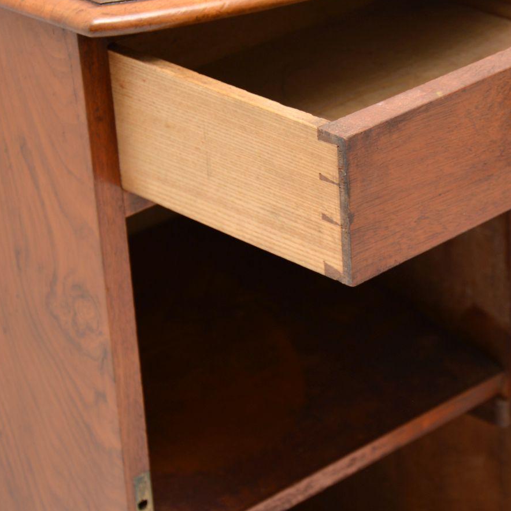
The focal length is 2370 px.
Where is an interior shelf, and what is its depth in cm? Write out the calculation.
Location: (277, 381)
Edges: (145, 391), (499, 367)
Apparent span = √((499 - 145)² + (391 - 367)²) = 355 px
Actual span ≈ 24.8 cm
Distance from the camera = focal length × actual span / apparent span = 2370 × 24.8 / 355 = 165.6 cm
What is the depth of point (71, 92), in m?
1.302
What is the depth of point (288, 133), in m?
1.234
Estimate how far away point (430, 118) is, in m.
1.255
